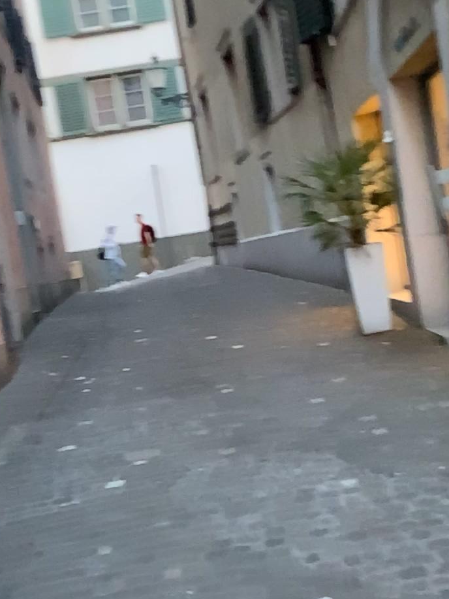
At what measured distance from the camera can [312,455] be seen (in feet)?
16.1

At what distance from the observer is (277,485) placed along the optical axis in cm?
457

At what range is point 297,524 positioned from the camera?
402cm

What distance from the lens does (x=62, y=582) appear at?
3854 millimetres
